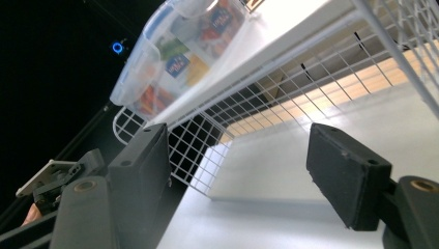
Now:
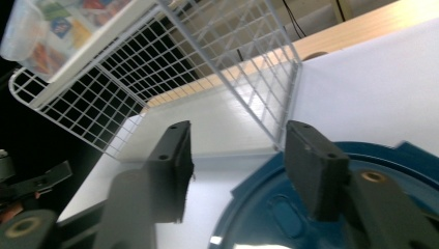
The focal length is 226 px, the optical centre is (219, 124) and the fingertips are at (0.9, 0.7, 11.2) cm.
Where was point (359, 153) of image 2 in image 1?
out of view
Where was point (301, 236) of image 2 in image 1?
out of view
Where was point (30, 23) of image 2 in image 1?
[146, 65]
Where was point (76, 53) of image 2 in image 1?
[188, 91]
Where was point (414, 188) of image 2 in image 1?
out of view
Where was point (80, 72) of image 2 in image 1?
[191, 111]
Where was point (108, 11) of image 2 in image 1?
[223, 40]
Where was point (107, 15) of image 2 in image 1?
[222, 43]
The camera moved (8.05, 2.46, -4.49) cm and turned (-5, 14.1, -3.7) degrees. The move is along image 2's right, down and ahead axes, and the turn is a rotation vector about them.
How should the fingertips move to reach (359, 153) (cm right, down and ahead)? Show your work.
Same point in image 1: out of view, so can't triangulate
Depth by eye ~ 12.8 cm
Right of the camera = (x - centre x) * depth / focal length = (359 - 219) * 12.8 / 226 = 7.9 cm
Down from the camera = (y - centre y) * depth / focal length = (153 - 124) * 12.8 / 226 = 1.6 cm
From the fingertips = (right, down, depth) - fingertips = (7.9, 1.6, 12.8) - (0.9, 0.7, 11.2) = (7.0, 0.9, 1.6) cm
Would the fingertips close on that exact spot? no
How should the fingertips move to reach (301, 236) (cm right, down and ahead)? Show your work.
Same point in image 1: out of view, so can't triangulate
Depth by eye ~ 11.8 cm
Right of the camera = (x - centre x) * depth / focal length = (301 - 219) * 11.8 / 226 = 4.3 cm
Down from the camera = (y - centre y) * depth / focal length = (236 - 124) * 11.8 / 226 = 5.8 cm
From the fingertips = (right, down, depth) - fingertips = (4.3, 5.8, 11.8) - (0.9, 0.7, 11.2) = (3.4, 5.1, 0.6) cm
Would the fingertips close on that exact spot? no
